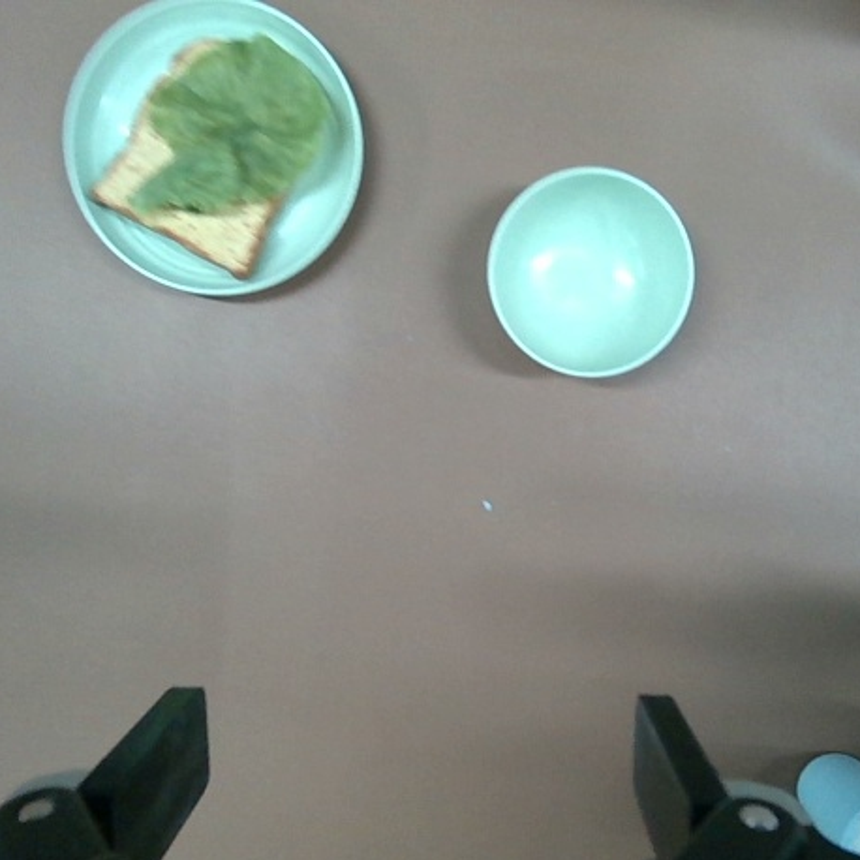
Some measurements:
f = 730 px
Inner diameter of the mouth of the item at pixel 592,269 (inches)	5.1
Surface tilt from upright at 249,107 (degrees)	85
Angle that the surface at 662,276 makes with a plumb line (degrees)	33
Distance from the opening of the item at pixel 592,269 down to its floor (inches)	1.6
